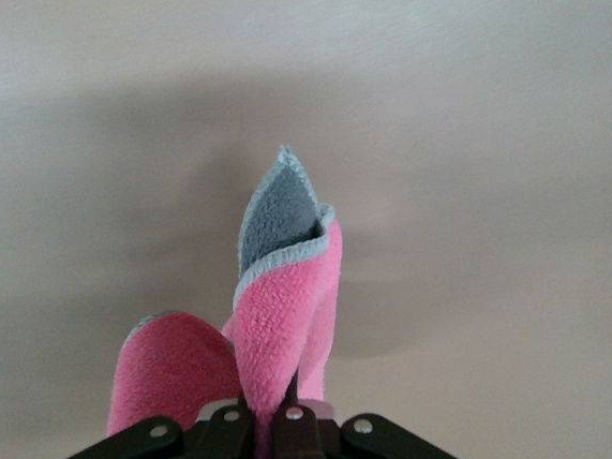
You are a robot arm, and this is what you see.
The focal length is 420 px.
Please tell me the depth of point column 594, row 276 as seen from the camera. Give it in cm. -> approximately 28.7 centimetres
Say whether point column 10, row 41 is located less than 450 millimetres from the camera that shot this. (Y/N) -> Y
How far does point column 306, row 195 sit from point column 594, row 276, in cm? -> approximately 23.6 centimetres
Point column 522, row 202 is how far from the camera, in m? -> approximately 0.265 metres
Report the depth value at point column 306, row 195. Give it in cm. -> approximately 17.0 centimetres
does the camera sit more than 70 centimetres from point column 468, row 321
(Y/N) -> N
